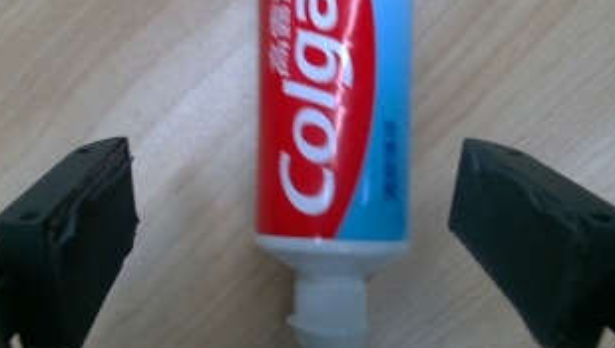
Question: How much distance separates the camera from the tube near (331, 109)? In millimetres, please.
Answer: It's about 95mm away.

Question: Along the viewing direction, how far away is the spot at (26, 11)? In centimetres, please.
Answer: About 12.3cm from the camera.

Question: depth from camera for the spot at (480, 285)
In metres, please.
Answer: Depth: 0.134m.

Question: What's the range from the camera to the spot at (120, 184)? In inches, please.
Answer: Roughly 3.5in from the viewpoint.

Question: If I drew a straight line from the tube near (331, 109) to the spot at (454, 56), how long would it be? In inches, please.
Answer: I get 2.3in.

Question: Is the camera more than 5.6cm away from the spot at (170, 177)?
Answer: yes

